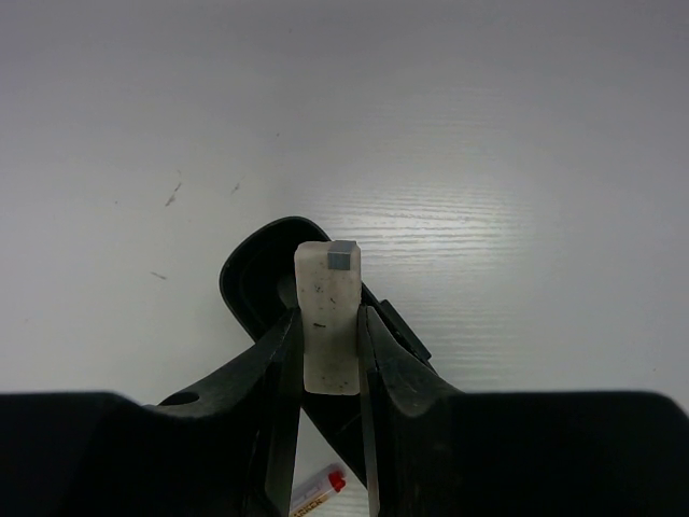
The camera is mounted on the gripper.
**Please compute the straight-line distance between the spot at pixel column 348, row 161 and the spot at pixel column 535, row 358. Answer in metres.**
Straight line: 0.173 metres.

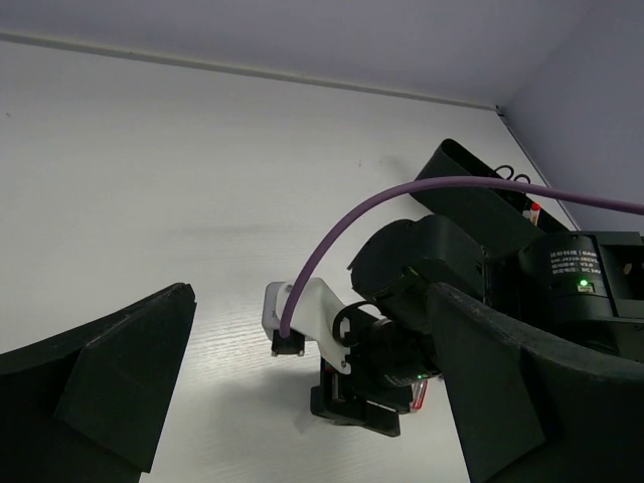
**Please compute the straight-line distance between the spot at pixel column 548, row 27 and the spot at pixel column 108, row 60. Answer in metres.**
Straight line: 0.837 metres.

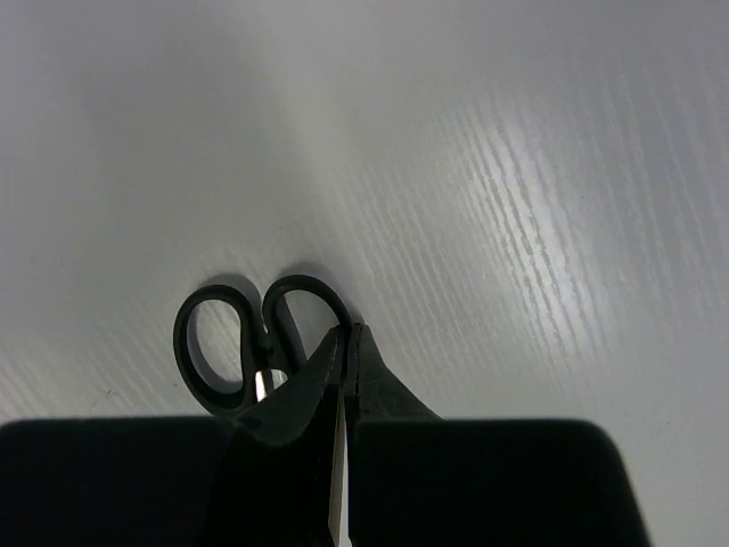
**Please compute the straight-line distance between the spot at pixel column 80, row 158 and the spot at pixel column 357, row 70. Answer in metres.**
Straight line: 0.083 metres.

